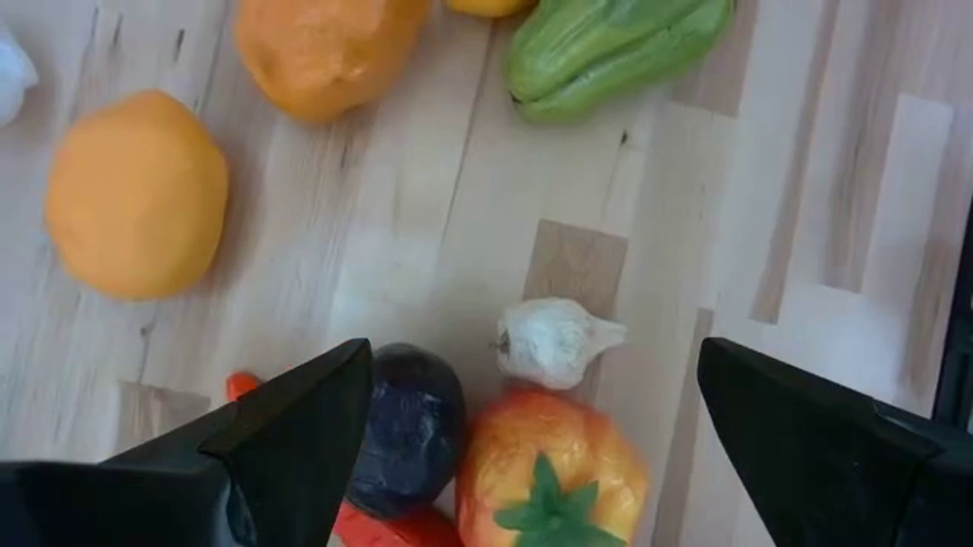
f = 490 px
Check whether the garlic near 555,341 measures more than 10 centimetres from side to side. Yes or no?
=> No
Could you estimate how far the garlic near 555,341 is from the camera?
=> About 0.202 metres
